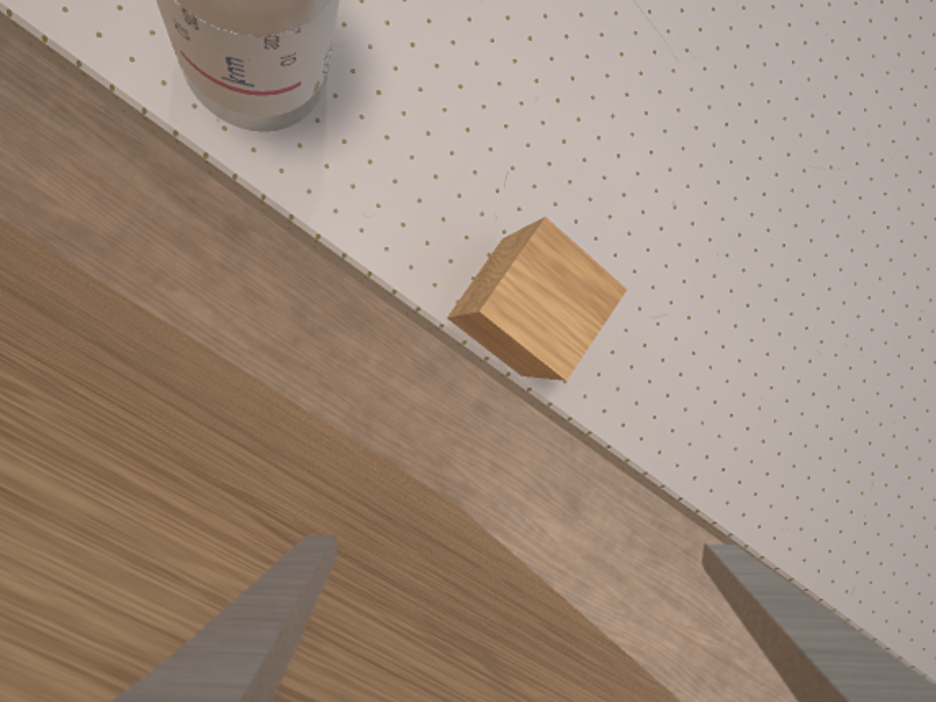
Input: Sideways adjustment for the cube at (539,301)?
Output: Right by 1.3 centimetres
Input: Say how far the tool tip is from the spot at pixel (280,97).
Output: 16.2 centimetres
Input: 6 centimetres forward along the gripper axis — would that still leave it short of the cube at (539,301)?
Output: Yes
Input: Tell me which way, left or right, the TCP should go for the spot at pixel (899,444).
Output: Right
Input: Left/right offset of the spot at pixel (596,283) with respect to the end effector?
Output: Right by 3.4 centimetres
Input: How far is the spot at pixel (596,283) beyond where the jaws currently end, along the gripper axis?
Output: 9.8 centimetres
